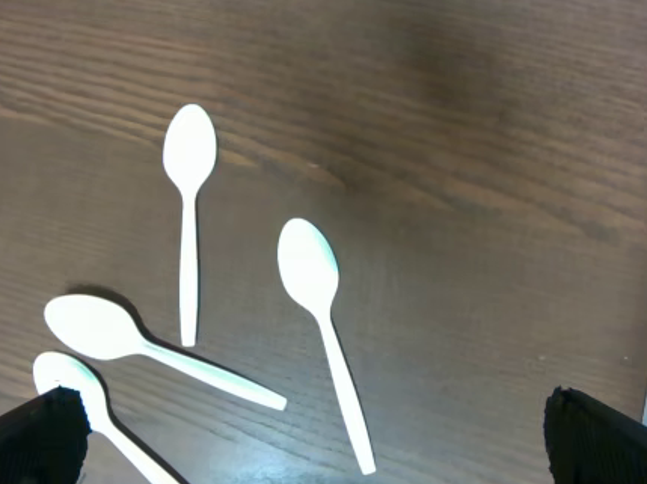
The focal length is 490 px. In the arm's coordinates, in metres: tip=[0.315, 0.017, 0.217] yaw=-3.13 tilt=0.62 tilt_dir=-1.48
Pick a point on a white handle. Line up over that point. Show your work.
White handle: at (344, 386)
Spot straight below the gripper: (326, 351)
Offset right in the picture ≈ 0.012 m
Offset up in the picture ≈ -0.022 m
Picture right, in the arm's axes = (cos(yaw), sin(yaw)) = (cos(-3.13), sin(-3.13)) = (-1.000, -0.012)
Picture up, in the arm's axes = (-sin(yaw), cos(yaw)) = (0.012, -1.000)
Move = offset right × picture right + offset up × picture up = 0.012 × (-1.000, -0.012) + (-0.022) × (0.012, -1.000) = (-0.012, 0.022) m
New position = tip + move = (0.315, 0.017) + (-0.012, 0.022) = (0.303, 0.039) m
Length of the move = √((-0.012)² + 0.022²) = 0.025 m
Lined up to begin with (within 0.02 m)? 0.025 ≥ 0.02, so no
